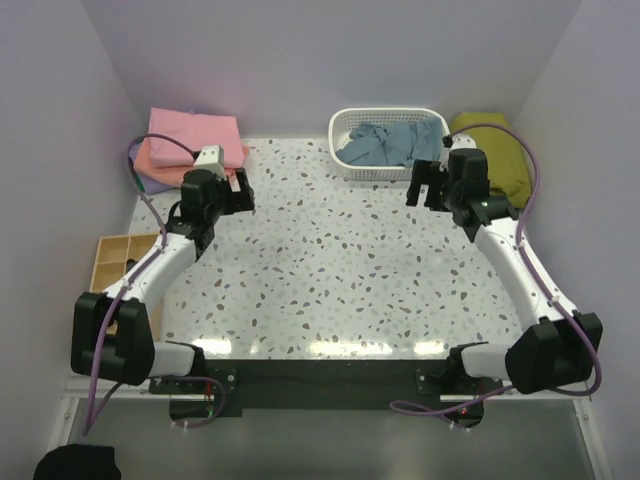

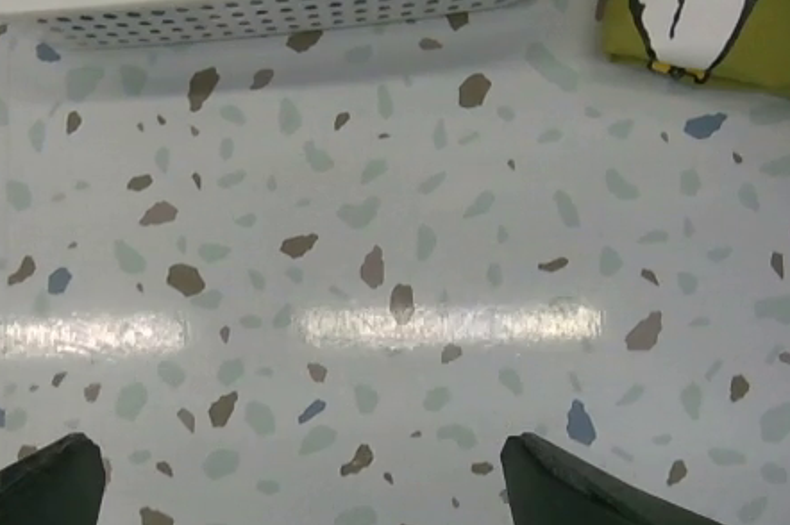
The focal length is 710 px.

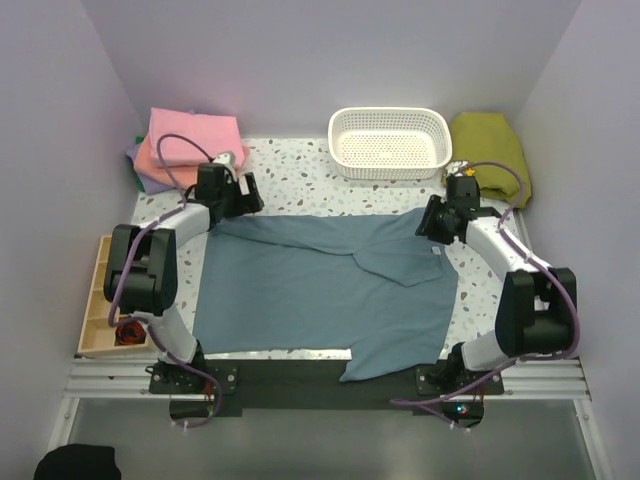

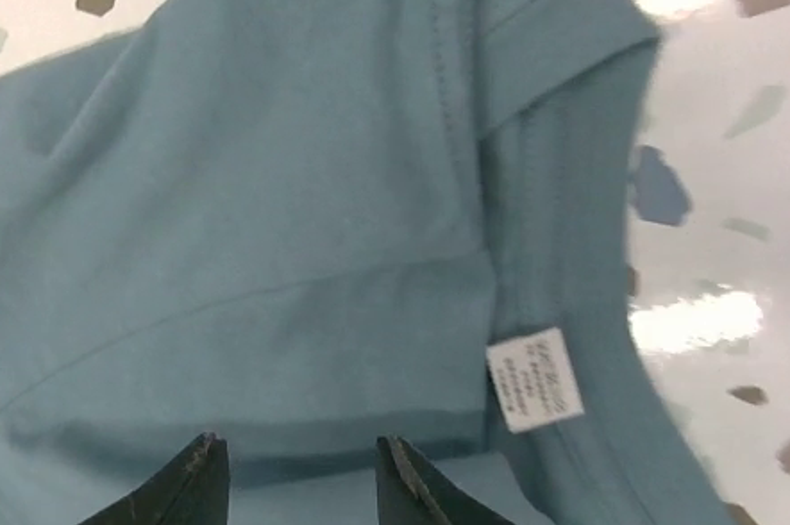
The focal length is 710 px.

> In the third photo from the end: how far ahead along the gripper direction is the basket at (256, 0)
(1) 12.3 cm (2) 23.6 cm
2
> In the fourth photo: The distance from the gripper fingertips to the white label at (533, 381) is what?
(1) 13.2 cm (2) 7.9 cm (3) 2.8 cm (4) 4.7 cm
2
